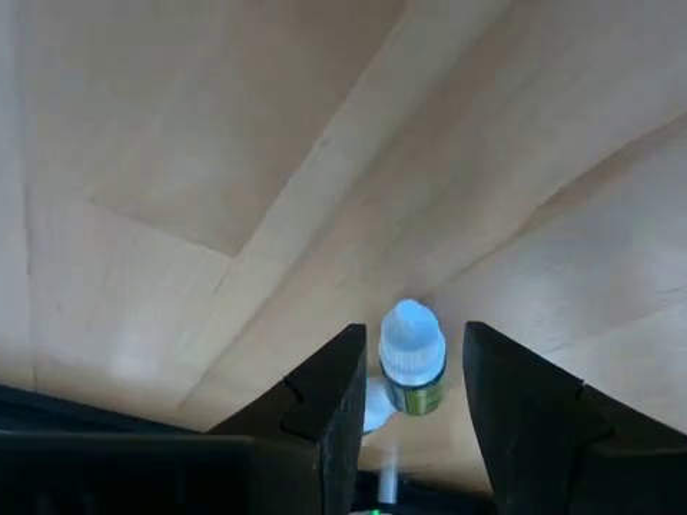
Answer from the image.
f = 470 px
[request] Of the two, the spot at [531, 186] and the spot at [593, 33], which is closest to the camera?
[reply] the spot at [593, 33]
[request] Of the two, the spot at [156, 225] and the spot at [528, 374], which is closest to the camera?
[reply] the spot at [528, 374]
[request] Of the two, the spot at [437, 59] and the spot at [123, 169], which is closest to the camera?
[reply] the spot at [437, 59]
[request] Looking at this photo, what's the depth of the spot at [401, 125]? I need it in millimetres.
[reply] around 77 mm
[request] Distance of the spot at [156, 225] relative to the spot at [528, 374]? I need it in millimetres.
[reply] around 85 mm
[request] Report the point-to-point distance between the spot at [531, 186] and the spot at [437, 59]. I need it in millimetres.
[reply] around 32 mm
